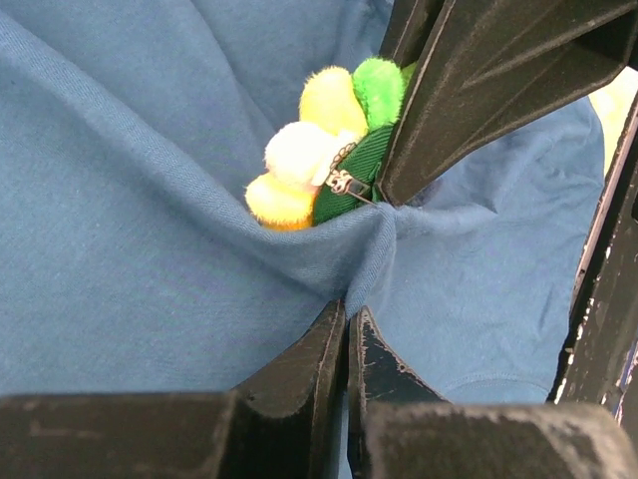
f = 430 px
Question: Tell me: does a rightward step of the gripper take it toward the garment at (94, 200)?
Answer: no

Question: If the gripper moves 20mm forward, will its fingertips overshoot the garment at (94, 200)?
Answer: no

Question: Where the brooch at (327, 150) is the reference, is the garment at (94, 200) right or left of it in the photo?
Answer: left

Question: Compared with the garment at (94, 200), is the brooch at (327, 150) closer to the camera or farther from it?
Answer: closer

